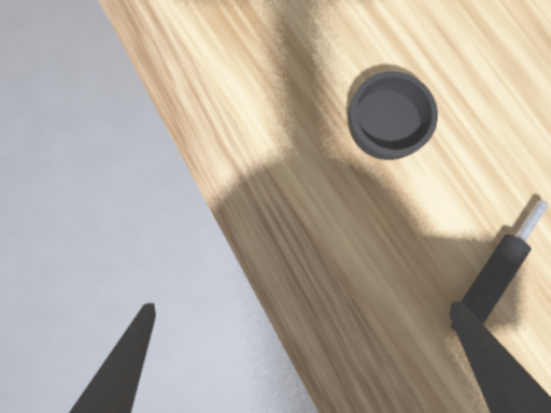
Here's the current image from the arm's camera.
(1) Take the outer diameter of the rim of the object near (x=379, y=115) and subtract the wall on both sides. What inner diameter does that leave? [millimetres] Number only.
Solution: 27
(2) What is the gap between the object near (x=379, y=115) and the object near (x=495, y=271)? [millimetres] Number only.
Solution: 43
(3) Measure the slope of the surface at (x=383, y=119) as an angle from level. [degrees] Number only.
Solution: 0
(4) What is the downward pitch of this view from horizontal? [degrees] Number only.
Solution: 81
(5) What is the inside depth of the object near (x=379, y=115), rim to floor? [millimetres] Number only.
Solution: 10
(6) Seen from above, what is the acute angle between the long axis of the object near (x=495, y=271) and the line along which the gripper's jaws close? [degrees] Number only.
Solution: 54
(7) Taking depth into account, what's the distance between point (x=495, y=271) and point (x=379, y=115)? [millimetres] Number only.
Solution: 69
